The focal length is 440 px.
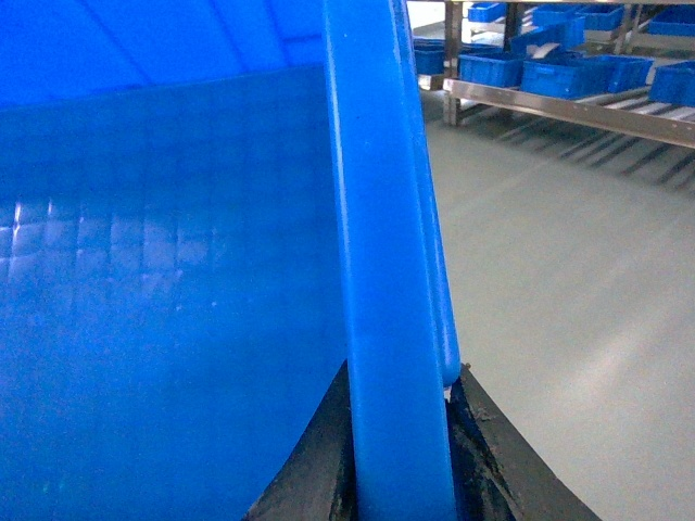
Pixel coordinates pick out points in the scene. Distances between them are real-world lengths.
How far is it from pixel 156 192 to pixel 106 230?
0.122ft

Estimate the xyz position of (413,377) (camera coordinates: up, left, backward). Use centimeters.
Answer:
(-1.8, -0.9, -7.1)

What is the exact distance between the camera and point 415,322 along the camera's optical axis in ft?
0.24

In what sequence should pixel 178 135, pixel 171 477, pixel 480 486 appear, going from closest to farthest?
pixel 480 486
pixel 171 477
pixel 178 135

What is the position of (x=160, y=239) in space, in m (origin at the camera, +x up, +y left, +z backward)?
(0.018, 0.114, -0.254)

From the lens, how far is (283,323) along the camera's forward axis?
23.2 centimetres

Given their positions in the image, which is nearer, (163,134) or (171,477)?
(171,477)

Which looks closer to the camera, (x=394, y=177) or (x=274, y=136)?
(x=394, y=177)

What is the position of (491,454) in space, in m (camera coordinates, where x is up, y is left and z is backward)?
(-0.029, -0.021, -0.067)

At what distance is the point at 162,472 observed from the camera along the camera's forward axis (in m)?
0.22

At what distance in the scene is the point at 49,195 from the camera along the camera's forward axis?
0.891 feet

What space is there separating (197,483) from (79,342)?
0.10m

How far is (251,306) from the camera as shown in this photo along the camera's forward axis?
0.24 metres

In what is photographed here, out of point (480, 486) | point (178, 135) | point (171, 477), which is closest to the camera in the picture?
point (480, 486)

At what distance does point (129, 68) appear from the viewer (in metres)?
0.26

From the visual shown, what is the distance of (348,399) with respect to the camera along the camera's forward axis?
0.08 metres

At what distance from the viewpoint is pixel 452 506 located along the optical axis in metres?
0.07

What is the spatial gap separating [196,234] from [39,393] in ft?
0.39

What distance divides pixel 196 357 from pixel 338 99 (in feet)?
0.61

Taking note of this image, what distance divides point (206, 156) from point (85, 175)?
0.266 ft

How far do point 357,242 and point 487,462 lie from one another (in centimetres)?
4.1

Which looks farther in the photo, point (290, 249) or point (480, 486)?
point (290, 249)

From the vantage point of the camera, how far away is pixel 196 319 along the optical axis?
0.24 m
